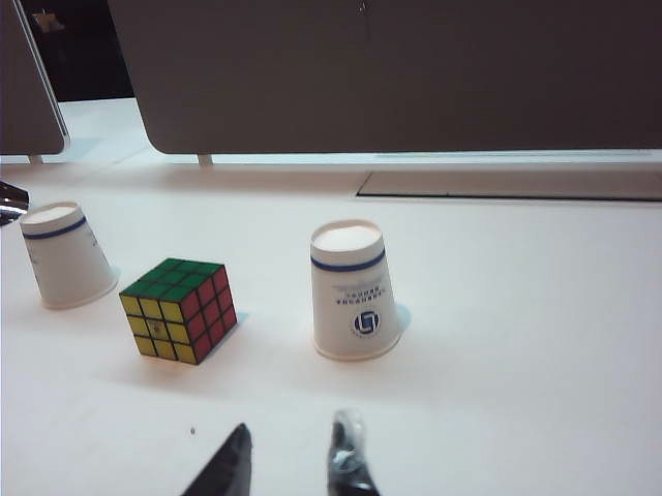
Quick one, camera's view: which side of the puzzle cube at (178,307) is farther from the gripper, left or right? -> left
Trimming one side off the image so that the paper cup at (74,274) is cut out, which side goes, the right or left? -> left
Numbering them 1 and 2 from the right in this photo, which gets number 1, the paper cup or the puzzle cube at (178,307)? -> the puzzle cube
